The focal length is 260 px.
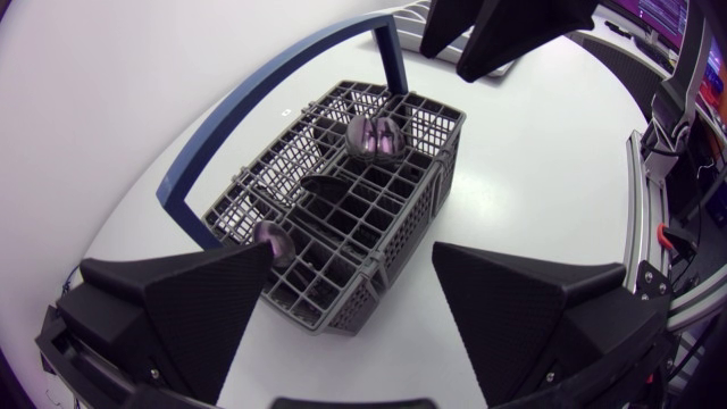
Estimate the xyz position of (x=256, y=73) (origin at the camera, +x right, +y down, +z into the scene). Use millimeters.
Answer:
(-52, -61, 123)

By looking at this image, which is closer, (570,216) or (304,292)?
(304,292)

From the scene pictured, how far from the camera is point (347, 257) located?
0.163 metres

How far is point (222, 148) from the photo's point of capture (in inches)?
18.00

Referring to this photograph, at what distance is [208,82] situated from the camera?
0.554m

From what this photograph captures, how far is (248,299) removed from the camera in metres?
0.084

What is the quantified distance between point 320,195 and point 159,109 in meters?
0.570

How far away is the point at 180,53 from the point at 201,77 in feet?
0.304

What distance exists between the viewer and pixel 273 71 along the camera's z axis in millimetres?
120

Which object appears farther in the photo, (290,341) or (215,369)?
(290,341)

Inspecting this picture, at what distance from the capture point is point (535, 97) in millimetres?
375

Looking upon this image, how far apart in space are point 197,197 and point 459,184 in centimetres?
41.9

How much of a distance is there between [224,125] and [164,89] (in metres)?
0.569

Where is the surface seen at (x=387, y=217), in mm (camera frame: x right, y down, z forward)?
(24, 22, 173)

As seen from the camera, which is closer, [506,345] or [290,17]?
[506,345]

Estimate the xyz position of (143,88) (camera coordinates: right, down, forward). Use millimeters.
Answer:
(-487, -226, 420)

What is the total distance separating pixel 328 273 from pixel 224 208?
113 mm

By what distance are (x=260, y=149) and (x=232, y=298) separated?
1.268ft

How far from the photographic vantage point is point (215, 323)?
61 millimetres

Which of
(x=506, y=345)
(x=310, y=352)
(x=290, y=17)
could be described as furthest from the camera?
(x=290, y=17)

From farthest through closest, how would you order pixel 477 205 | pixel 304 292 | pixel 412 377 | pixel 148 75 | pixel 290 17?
pixel 290 17
pixel 148 75
pixel 477 205
pixel 412 377
pixel 304 292

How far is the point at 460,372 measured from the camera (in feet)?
0.609

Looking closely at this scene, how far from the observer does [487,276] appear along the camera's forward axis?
67mm
